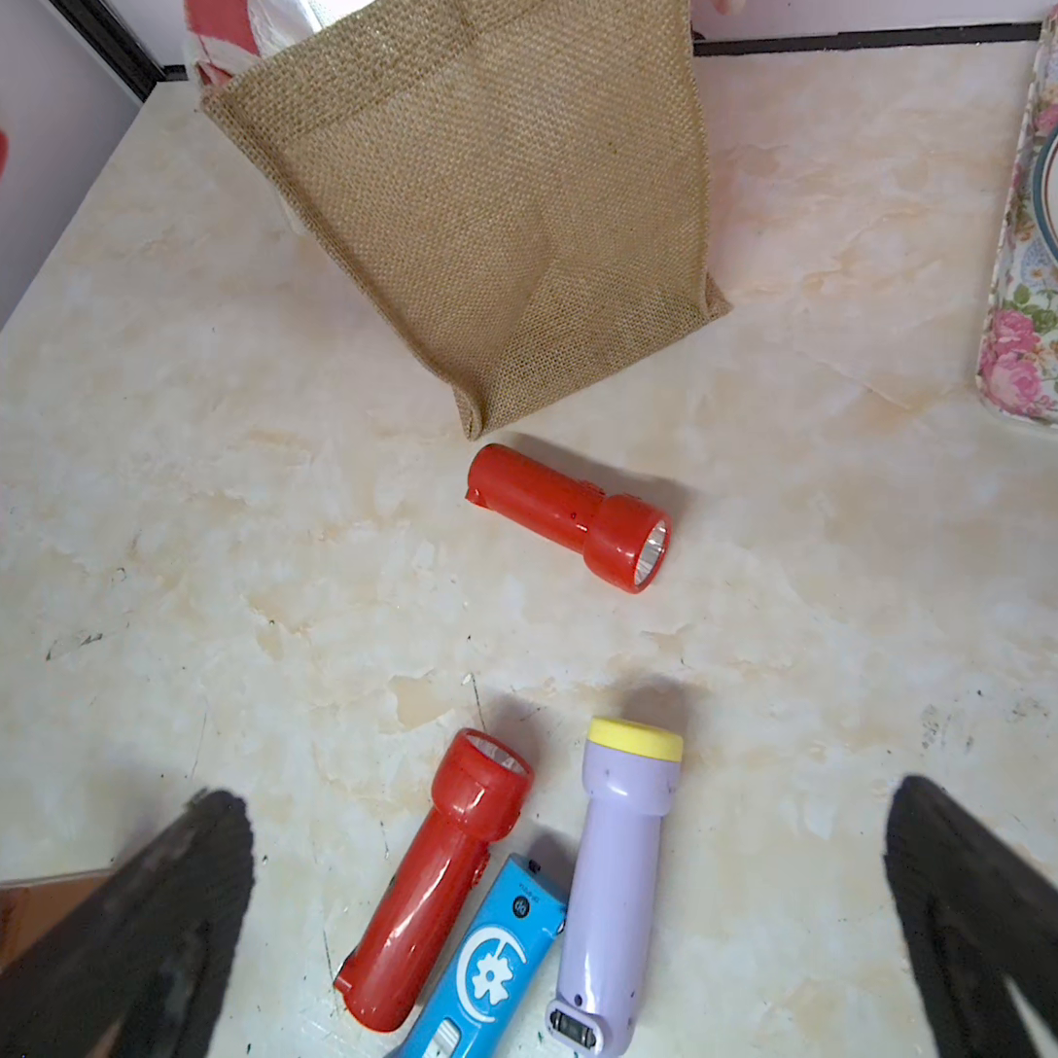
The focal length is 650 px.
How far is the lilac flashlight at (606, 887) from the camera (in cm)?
28.5
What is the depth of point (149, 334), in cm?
56.8
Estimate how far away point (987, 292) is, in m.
0.384
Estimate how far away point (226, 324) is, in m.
0.546
